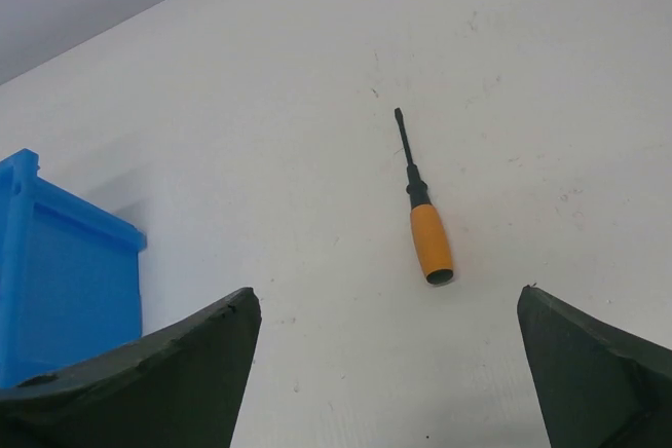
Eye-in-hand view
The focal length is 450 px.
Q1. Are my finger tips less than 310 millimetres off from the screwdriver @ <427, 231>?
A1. yes

